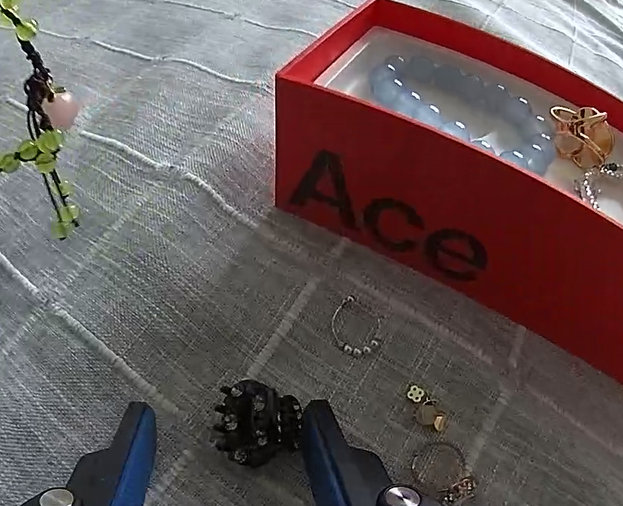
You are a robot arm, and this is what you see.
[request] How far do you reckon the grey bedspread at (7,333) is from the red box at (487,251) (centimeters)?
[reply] 16.0 centimeters.
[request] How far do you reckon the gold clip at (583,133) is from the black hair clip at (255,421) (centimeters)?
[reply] 15.1 centimeters.
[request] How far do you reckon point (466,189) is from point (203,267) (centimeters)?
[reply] 8.8 centimeters.
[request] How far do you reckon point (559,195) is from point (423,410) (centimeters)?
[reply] 7.3 centimeters.
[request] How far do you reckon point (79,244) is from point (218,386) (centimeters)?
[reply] 7.6 centimeters.
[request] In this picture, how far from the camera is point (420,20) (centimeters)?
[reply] 17.7 centimeters.
